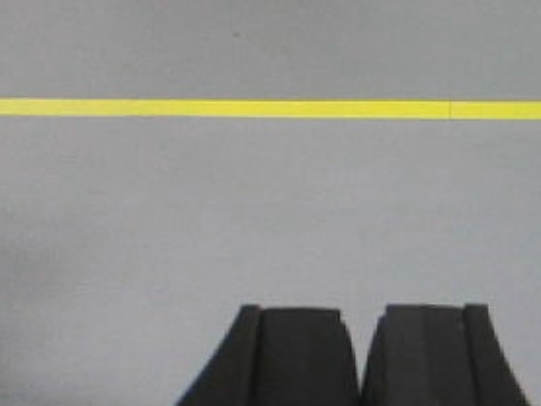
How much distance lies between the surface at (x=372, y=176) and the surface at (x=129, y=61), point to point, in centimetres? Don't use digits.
sixty-five centimetres

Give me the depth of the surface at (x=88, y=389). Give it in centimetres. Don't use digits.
one hundred thirty-one centimetres

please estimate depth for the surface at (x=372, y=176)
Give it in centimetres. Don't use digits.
one hundred fifty-eight centimetres

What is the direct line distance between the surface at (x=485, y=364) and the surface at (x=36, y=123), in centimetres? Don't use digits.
one hundred seventy-eight centimetres

